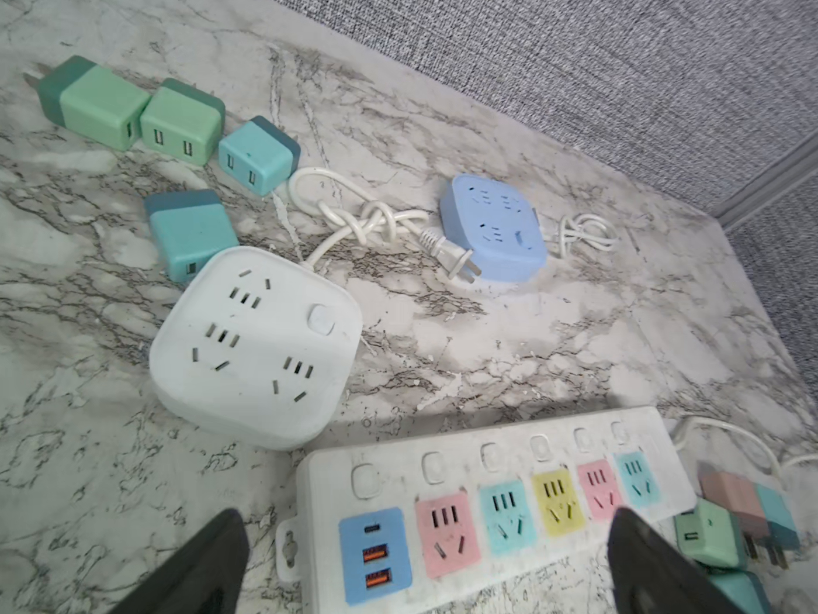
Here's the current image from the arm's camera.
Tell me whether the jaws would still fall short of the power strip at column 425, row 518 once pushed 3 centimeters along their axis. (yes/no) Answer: yes
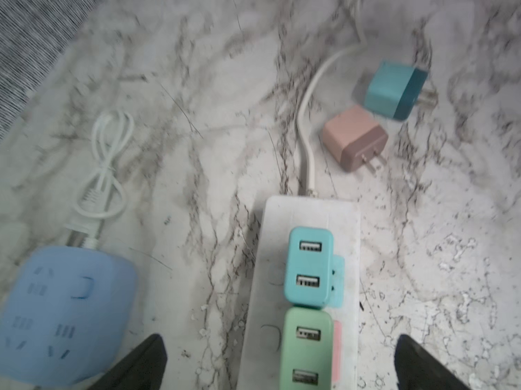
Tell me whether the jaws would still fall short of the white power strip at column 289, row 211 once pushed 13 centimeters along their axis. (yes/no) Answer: no
